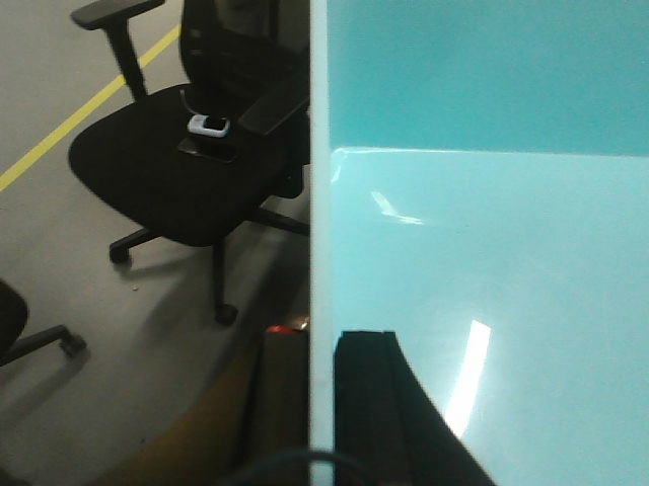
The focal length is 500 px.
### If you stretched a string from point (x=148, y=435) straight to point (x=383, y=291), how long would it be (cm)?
Around 117.2 cm.

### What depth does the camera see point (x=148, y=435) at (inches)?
Around 47.5 in.

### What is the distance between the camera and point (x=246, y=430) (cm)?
Around 8.0 cm.

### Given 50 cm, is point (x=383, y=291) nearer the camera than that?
Yes.

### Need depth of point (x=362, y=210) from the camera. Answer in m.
Around 0.235 m.

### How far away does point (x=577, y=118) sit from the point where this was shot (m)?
Around 0.224 m.

